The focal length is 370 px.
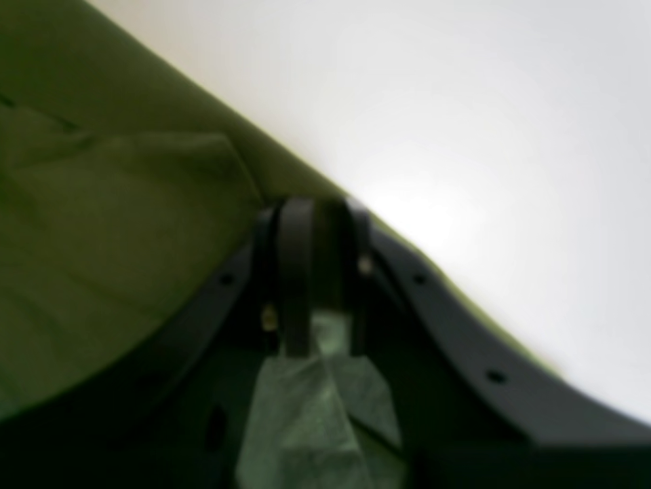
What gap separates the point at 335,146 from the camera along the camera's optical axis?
0.128 m

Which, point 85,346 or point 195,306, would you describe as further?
point 85,346

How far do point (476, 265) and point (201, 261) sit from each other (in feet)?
0.319

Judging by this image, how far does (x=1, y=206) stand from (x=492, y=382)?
0.515 feet

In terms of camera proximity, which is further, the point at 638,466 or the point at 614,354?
the point at 614,354

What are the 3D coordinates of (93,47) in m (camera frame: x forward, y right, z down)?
(0.118, -0.074, -0.063)

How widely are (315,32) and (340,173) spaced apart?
4.6 cm

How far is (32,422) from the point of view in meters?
0.048

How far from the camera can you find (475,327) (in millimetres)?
68

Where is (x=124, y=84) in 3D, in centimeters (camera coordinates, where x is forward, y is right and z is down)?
(11.9, -6.5, -5.1)

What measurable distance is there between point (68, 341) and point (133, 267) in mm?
38

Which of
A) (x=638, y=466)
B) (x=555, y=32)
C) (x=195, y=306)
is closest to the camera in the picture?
(x=638, y=466)

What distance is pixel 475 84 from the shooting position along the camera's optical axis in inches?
4.85

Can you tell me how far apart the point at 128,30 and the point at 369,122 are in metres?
0.086

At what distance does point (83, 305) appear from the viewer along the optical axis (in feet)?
0.429

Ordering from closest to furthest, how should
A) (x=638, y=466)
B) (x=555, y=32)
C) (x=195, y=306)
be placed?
(x=638, y=466)
(x=195, y=306)
(x=555, y=32)

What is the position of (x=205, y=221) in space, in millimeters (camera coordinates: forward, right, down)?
(125, -40, -8)

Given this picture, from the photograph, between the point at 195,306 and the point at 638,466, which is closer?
the point at 638,466

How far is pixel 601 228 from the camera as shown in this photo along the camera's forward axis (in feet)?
0.427

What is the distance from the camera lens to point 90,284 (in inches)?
5.10

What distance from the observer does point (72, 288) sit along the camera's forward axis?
0.130 m

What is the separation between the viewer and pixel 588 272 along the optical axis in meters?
0.133

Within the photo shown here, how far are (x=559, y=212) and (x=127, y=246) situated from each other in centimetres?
15.0
